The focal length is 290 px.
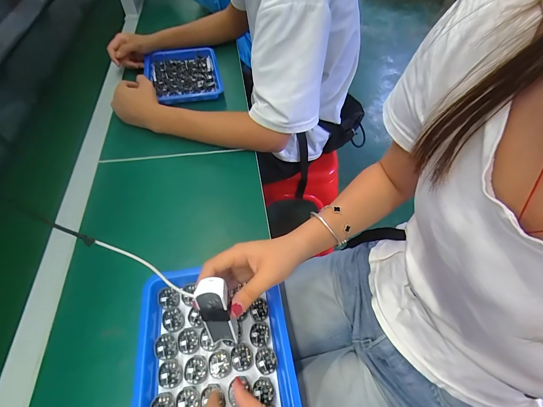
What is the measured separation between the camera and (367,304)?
0.469m

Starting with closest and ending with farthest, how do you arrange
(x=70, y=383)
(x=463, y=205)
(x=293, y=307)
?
(x=463, y=205)
(x=70, y=383)
(x=293, y=307)

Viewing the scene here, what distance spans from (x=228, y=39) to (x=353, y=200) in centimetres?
67.5

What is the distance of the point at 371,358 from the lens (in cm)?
44.7

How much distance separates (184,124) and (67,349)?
39.2 centimetres

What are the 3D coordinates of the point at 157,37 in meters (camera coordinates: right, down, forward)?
(-0.284, -0.416, 0.714)

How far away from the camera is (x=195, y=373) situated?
12.94 inches

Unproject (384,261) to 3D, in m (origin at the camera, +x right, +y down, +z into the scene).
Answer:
(0.179, 0.091, 0.454)

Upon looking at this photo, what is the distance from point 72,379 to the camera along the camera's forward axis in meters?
0.325

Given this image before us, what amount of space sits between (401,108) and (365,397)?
39.8cm

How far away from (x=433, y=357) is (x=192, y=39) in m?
0.872

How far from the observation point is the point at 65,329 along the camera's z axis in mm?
348

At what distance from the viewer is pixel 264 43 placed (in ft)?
1.497

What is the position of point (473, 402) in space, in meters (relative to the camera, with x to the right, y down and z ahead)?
(0.249, 0.245, 0.352)

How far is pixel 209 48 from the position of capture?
750mm

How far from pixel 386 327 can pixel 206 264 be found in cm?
27.1

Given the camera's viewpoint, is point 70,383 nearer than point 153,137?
Yes

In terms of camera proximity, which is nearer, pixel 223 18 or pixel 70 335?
pixel 70 335

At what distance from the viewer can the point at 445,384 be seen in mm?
357

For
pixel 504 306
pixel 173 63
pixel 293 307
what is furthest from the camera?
pixel 173 63

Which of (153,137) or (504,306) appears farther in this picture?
(153,137)

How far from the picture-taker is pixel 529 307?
0.604 ft

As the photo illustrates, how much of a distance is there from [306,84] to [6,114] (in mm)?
1668
